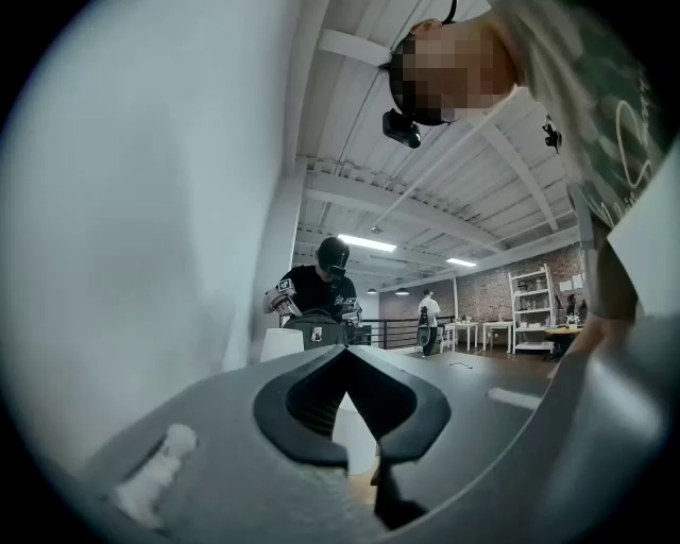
Camera distance of the surface at (448, 139)? No need to be exact.
Around 4ft.

The surface at (341, 160): more than 14ft from the lens or not? Yes or no?
No.

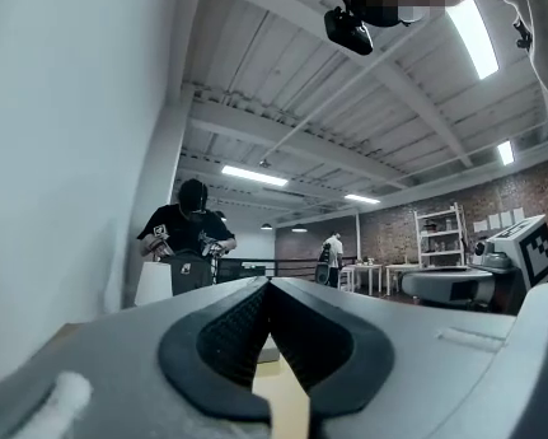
Camera distance of the surface at (191, 27)? No need to be exact.
Around 3ft.

The surface at (246, 246): more than 7ft from the lens or not? Yes or no?
Yes.

